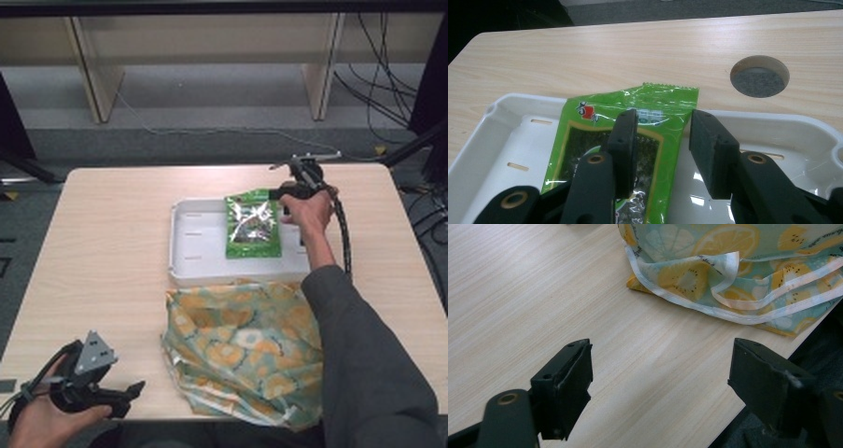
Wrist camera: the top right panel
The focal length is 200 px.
Prompt: What's farther from the viewpoint: the spot at pixel 594,33 or the packet located at 662,99?
Response: The spot at pixel 594,33

Prompt: distance the tray located at 505,140 and the spot at pixel 570,80
Roughly is fine.
Response: 11 centimeters

Prompt: please estimate depth for the tray located at 505,140
Roughly is fine.
Response: 24 centimeters

Prompt: Roughly how far is the packet located at 662,99 from the spot at pixel 594,33 in the actual scene? Roughly is fine.
Response: 21 centimeters

Prompt: Who's farther from the camera here, the spot at pixel 832,24 or the spot at pixel 600,124?
Response: The spot at pixel 832,24

